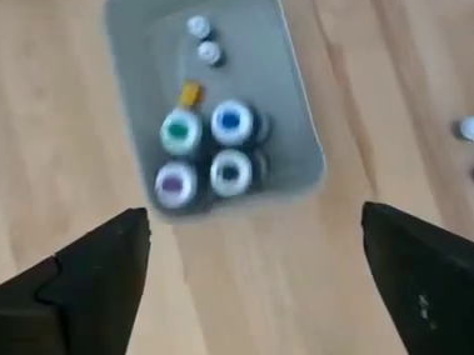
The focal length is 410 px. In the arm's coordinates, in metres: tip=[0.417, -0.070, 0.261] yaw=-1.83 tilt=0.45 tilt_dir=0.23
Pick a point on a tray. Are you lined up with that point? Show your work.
Tray: pixel (282, 53)
Spot straight below the gripper: (291, 177)
Offset right in the image ≈ -0.006 m
Offset up in the image ≈ 0.110 m
Image right, in the arm's axes = (cos(yaw), sin(yaw)) = (cos(-1.83), sin(-1.83)) = (-0.256, -0.967)
Image up, in the arm's axes = (-sin(yaw), cos(yaw)) = (0.967, -0.256)
Move = offset right * image right + offset up * image up = -0.006 * (-0.256, -0.967) + 0.110 * (0.967, -0.256) = (0.108, -0.022) m
New position = tip + move = (0.417, -0.070) + (0.108, -0.022) = (0.525, -0.092) m
Distance to move = sqrt(0.108^2 + (-0.022)^2) = 0.110 m
Lined up (within 0.02 m)? 0.110 >= 0.02, so no
